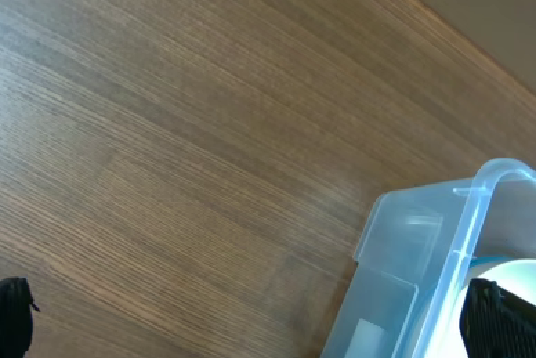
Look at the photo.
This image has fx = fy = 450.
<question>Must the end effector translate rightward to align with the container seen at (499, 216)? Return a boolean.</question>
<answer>true</answer>
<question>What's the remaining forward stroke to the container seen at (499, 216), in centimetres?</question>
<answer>approx. 20.9 centimetres</answer>
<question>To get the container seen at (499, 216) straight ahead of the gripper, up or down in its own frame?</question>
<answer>down</answer>
